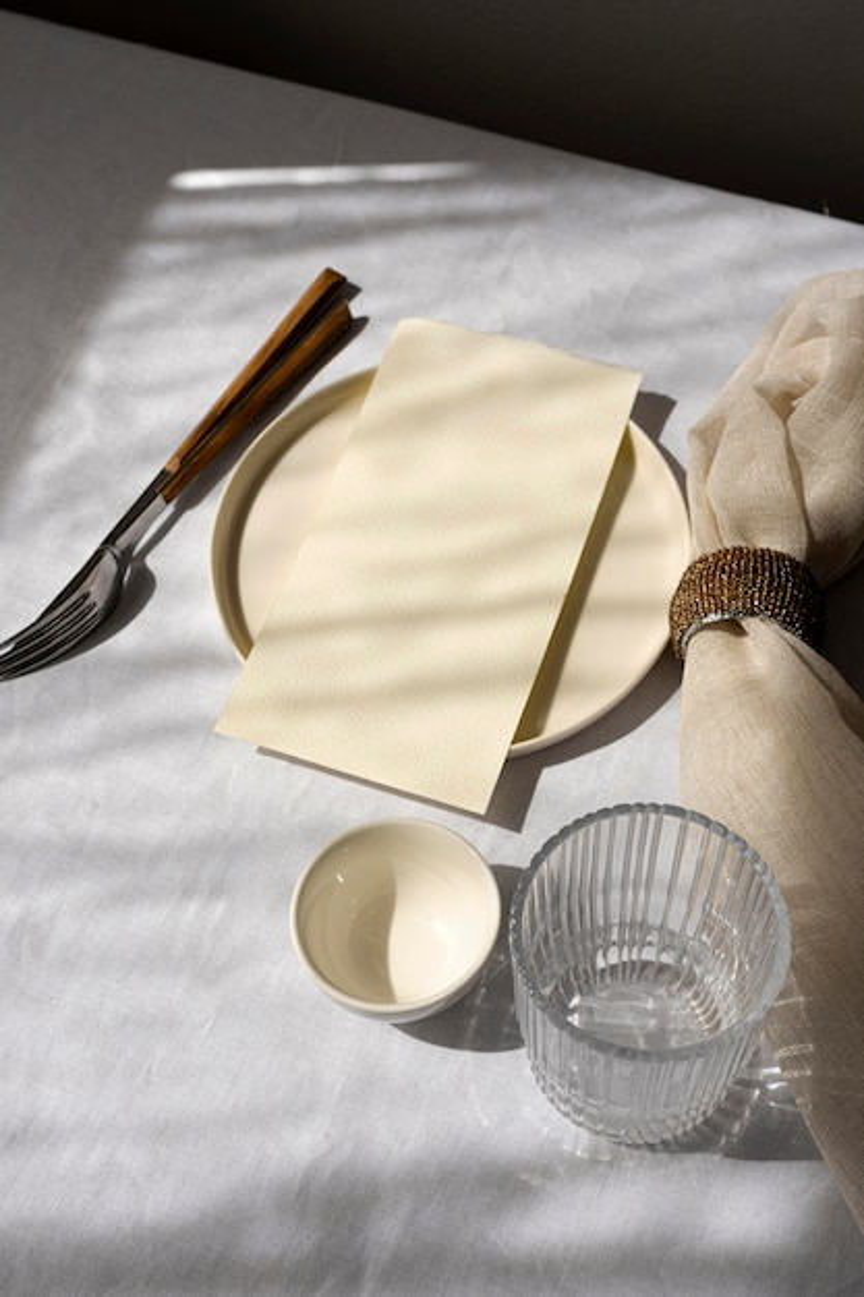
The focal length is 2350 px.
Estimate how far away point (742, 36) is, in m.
1.116
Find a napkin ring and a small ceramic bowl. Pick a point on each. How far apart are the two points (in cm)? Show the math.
Napkin ring: pixel (746, 595), depth ≈ 84.5 cm
Small ceramic bowl: pixel (396, 918), depth ≈ 81.7 cm
Gap in the image plane ≈ 16.9 cm
Depth gap = 84.5 − 81.7 = 2.8 cm
Distance = √(gap in the image plane² + depth gap²) = √(16.9² + 2.8²) = 17.1 cm
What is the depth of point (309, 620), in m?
0.883
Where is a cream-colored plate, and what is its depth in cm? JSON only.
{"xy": [589, 612], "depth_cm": 88.5}
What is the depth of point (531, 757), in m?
0.857
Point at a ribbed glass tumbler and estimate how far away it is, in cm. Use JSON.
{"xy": [643, 966], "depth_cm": 80.9}
